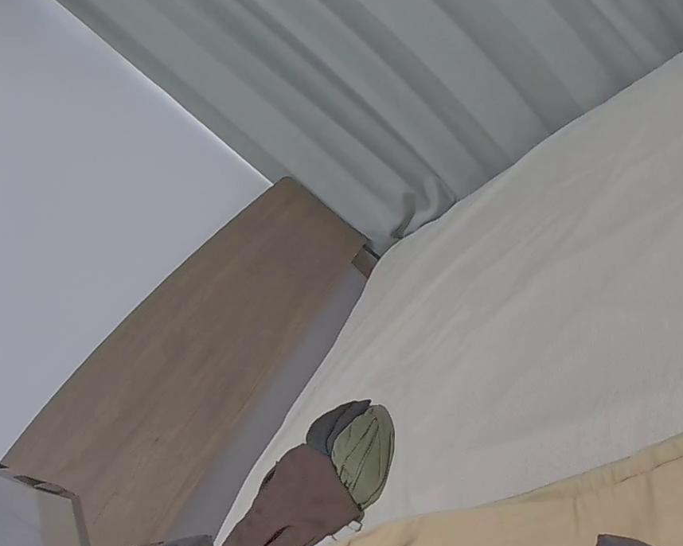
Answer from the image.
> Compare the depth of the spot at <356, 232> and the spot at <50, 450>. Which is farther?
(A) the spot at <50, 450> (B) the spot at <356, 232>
(B)
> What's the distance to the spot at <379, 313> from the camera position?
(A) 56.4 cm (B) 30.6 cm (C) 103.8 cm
(C)
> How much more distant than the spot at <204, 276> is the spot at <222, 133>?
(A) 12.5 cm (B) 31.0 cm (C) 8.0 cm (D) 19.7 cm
(B)
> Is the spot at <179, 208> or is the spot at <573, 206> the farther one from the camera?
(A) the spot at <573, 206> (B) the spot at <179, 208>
(B)
